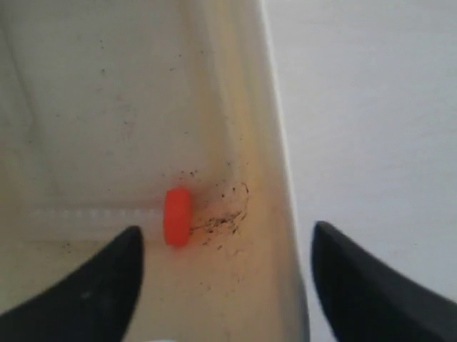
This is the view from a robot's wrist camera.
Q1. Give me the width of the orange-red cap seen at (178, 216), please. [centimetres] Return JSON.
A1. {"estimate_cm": 1.8}

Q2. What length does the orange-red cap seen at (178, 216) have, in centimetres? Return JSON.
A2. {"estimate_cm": 3.9}

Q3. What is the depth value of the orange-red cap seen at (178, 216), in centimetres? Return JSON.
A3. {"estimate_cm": 22.2}

